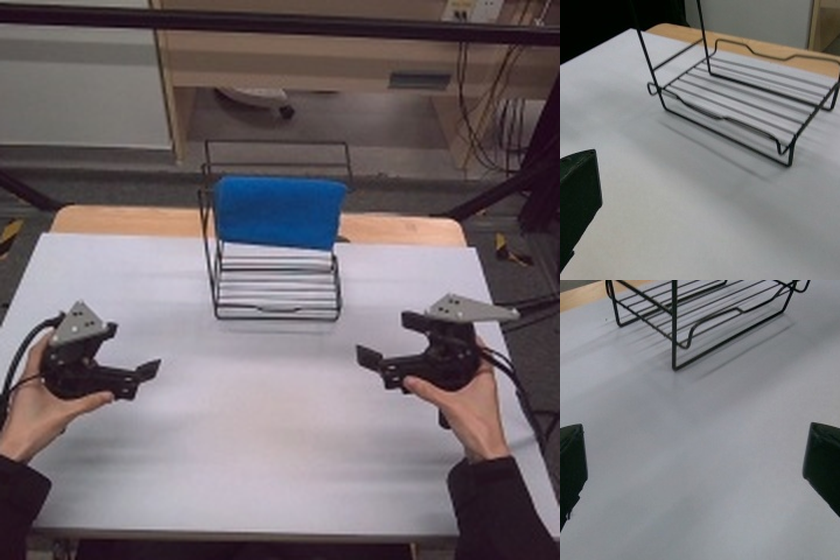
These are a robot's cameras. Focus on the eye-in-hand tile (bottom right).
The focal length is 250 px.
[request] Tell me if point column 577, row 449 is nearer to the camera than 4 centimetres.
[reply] nope
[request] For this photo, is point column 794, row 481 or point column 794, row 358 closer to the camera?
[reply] point column 794, row 481
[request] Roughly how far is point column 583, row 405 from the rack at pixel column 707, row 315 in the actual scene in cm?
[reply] about 20.4 centimetres
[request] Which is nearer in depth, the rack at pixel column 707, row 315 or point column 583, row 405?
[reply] point column 583, row 405
